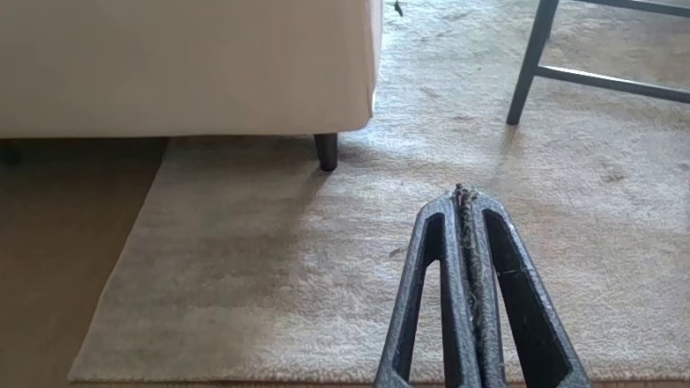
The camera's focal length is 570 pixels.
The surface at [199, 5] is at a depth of 33.3 inches.
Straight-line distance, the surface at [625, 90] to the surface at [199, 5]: 29.8 inches.
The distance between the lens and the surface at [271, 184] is 43.6 inches.
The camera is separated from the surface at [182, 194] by 43.7 inches.
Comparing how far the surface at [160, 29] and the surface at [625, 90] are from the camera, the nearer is the surface at [160, 29].
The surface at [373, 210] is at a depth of 40.7 inches.
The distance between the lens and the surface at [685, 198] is 38.4 inches.
